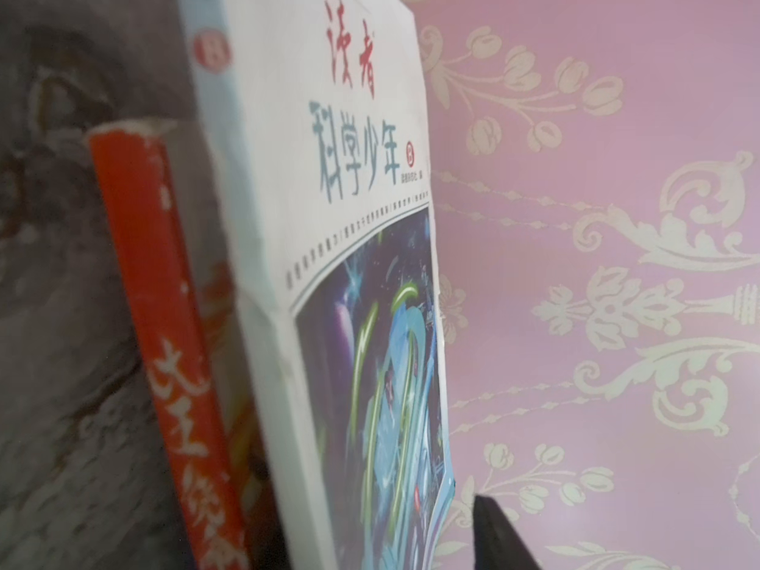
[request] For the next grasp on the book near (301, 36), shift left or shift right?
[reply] left
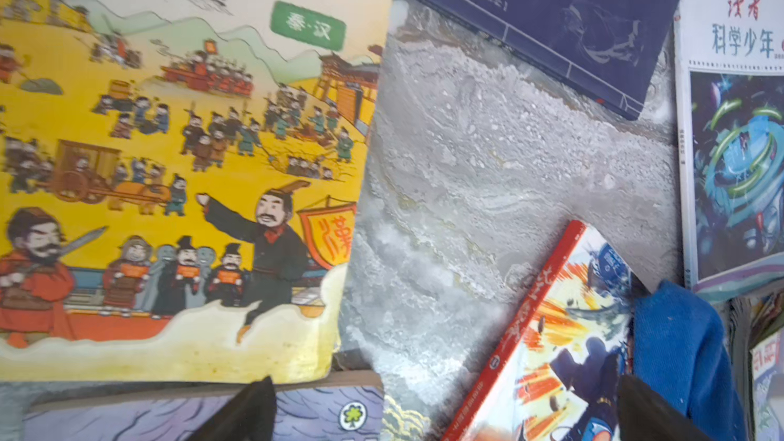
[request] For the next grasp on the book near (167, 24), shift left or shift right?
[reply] left
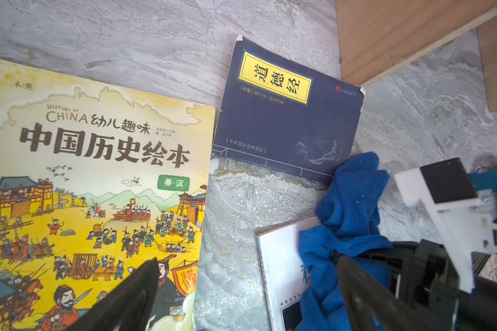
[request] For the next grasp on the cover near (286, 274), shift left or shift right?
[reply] right
